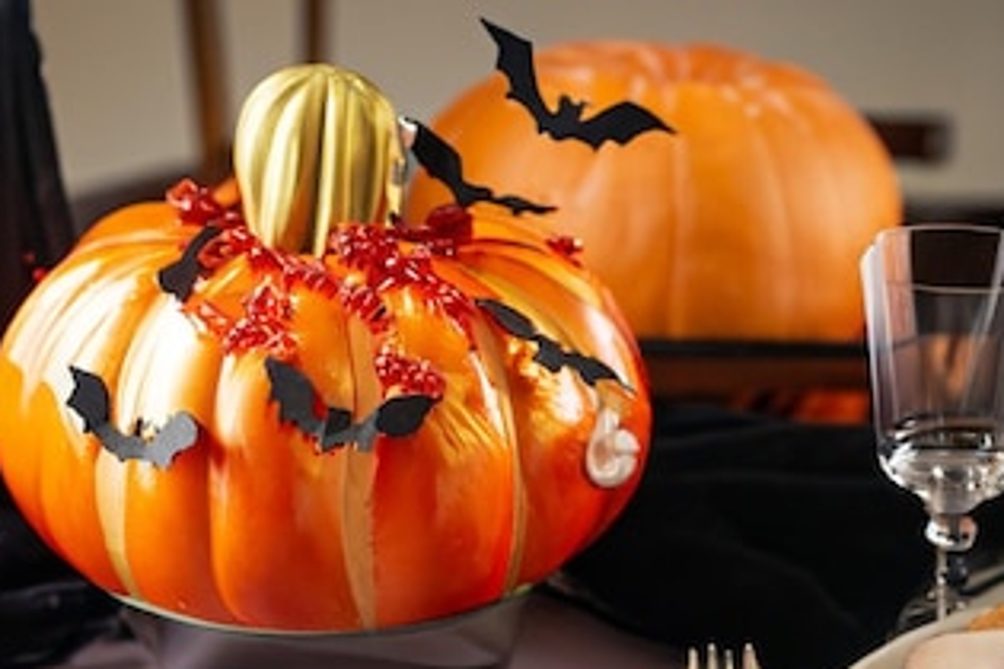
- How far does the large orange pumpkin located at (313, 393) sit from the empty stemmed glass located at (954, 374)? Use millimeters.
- Looks like 230 millimetres.
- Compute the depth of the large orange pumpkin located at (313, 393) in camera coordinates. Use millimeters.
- 1149 millimetres.
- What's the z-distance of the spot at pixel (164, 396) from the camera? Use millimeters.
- Estimated at 1175 millimetres.
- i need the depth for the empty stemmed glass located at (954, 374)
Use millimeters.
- About 1211 millimetres.
